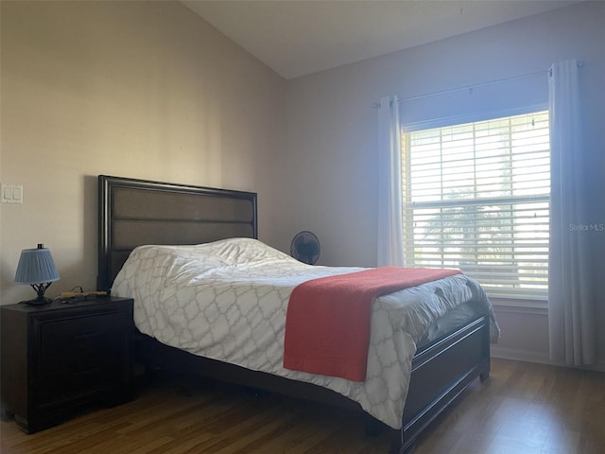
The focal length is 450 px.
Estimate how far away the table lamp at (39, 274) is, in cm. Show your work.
Opposite edges: (39, 243), (39, 304)
Actual size ≈ 33.4 cm
Apparent size = 304 − 243 = 61 px
Distance from the camera = focal length × actual size / apparent size = 450 × 33.4 / 61 = 246.4 cm
